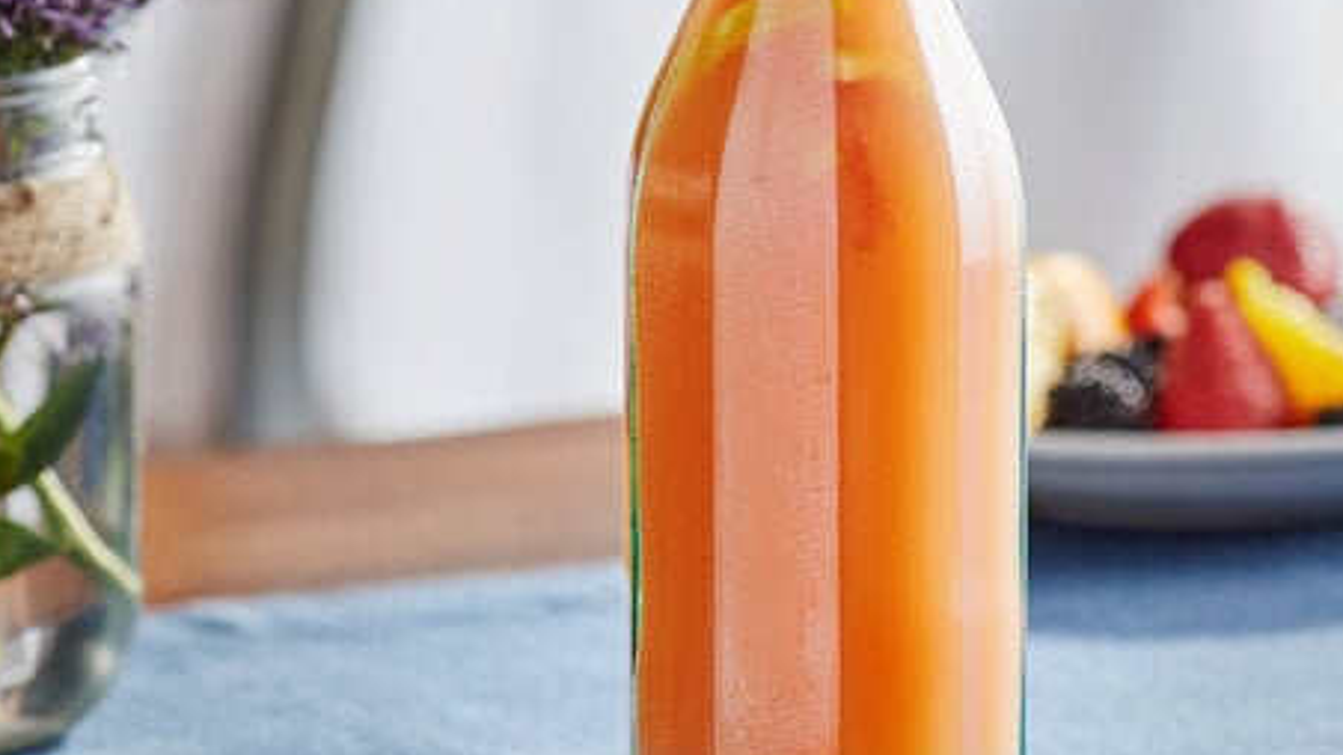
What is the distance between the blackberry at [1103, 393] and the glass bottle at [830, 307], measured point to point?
29.3 cm
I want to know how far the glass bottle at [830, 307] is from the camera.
103.3 cm
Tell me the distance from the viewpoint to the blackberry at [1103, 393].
131.8 cm
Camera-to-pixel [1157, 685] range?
120.2 cm
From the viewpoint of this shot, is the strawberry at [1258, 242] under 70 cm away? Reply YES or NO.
NO
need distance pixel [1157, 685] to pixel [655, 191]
21.2 cm
